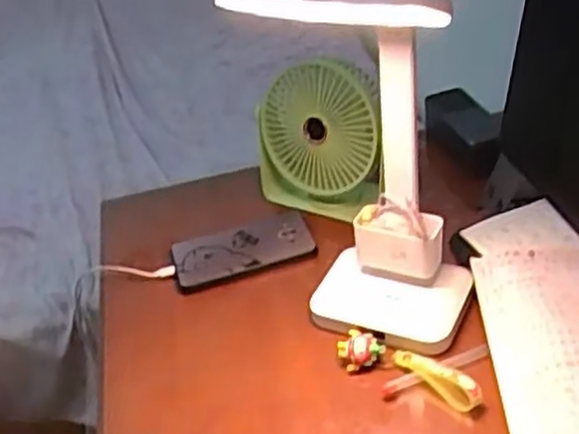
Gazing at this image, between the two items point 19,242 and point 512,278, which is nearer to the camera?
point 512,278

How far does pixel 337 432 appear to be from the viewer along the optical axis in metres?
0.635

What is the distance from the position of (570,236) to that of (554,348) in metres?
0.149

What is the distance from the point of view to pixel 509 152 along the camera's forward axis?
0.849m

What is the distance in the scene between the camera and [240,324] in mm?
774

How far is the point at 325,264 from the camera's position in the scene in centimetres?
80.6

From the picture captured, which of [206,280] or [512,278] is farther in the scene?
[206,280]

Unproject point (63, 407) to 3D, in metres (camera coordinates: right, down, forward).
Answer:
(-0.403, 0.341, 1.386)

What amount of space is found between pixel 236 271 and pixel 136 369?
146 mm

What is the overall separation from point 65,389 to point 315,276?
0.750 metres

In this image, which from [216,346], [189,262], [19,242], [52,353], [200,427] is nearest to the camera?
[200,427]

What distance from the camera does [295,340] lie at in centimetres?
73.6

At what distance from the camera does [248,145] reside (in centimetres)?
156.7

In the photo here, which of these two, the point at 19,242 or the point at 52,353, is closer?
the point at 52,353

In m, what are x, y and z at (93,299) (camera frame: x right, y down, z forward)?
(-0.314, 0.132, 1.244)

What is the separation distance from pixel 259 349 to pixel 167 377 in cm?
9.1

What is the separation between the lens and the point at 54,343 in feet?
4.378

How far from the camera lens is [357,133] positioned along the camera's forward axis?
2.632ft

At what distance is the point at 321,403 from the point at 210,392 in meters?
0.111

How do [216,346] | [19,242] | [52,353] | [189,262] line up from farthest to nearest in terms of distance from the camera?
1. [19,242]
2. [52,353]
3. [189,262]
4. [216,346]

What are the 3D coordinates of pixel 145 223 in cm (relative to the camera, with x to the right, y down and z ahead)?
(-16.6, 0.8, 90.2)

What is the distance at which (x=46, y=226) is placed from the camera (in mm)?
1557

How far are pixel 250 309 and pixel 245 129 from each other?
2.764ft
